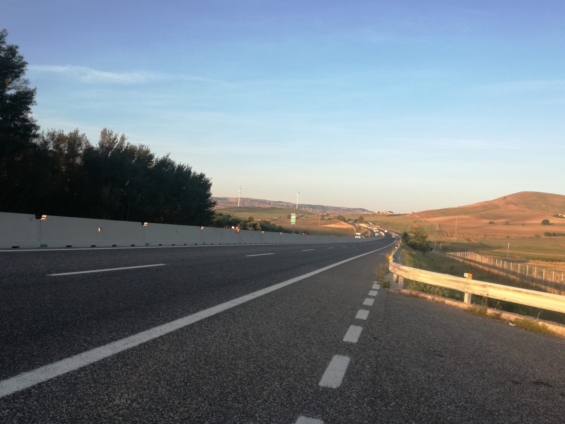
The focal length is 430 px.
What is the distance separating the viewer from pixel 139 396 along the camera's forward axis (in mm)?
3023

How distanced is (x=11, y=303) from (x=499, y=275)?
35699 mm

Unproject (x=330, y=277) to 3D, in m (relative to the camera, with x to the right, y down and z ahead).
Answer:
(1.30, 1.78, 11.71)

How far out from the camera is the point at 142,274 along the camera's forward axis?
8820 millimetres

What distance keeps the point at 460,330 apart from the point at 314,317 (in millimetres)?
2130

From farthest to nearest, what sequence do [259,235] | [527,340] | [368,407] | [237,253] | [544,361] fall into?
1. [259,235]
2. [237,253]
3. [527,340]
4. [544,361]
5. [368,407]

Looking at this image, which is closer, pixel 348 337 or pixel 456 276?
pixel 348 337

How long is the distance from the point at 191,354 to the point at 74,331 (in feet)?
4.35

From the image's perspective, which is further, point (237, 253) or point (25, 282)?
point (237, 253)

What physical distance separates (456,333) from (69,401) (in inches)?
195

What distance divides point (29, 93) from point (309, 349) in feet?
95.3

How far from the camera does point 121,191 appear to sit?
1215 inches

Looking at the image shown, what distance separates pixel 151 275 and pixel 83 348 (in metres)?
4.96

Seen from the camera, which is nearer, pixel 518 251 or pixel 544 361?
pixel 544 361

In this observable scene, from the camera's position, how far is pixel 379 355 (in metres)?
4.53

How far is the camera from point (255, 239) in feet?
106

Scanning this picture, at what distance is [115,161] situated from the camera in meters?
30.4

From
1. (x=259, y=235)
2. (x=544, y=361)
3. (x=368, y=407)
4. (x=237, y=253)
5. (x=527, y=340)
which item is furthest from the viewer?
(x=259, y=235)

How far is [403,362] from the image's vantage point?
14.3 feet

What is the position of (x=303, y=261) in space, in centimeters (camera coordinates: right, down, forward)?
(80, 185, 1600)

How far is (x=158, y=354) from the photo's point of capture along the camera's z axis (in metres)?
3.92

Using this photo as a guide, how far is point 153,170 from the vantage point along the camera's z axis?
37594mm

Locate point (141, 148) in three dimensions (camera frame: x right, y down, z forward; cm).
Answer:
(-1343, -604, 4072)
